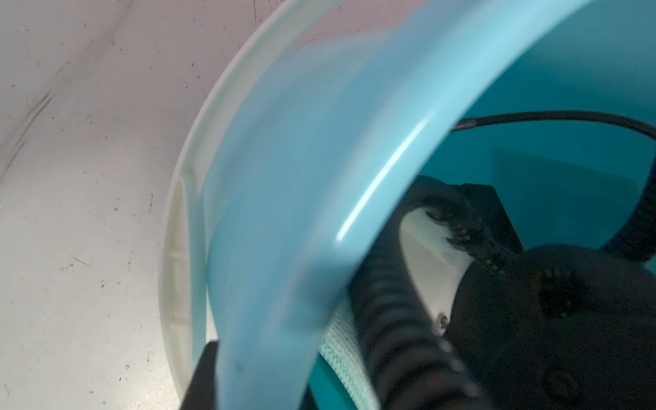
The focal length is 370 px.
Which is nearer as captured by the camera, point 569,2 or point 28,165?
point 569,2

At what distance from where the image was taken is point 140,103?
0.238 metres

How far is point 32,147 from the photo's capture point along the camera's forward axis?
21.0 cm

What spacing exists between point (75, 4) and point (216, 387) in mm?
263

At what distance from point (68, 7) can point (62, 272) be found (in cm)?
16.9

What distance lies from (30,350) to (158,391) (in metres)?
0.086

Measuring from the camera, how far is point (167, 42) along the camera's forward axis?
0.243 meters

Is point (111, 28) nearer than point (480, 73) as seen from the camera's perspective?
No

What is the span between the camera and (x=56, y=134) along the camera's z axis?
0.216 meters

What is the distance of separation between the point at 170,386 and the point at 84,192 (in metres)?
0.137

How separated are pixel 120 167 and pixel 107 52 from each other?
77 millimetres

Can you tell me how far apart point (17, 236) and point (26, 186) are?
0.098ft

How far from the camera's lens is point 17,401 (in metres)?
0.217

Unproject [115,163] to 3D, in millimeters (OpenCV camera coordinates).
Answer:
(-146, -26, 233)

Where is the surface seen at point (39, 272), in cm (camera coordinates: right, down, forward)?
(-18.6, 4.2, 21.7)

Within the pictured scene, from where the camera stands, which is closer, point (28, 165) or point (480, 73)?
point (480, 73)

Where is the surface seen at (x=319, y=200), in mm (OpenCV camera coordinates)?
(-2, -1, 63)

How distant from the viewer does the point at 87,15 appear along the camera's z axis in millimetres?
219

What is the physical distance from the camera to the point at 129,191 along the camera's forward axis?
0.781 ft

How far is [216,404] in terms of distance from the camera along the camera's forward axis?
0.232 ft

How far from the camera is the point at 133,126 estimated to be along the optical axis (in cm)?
23.7
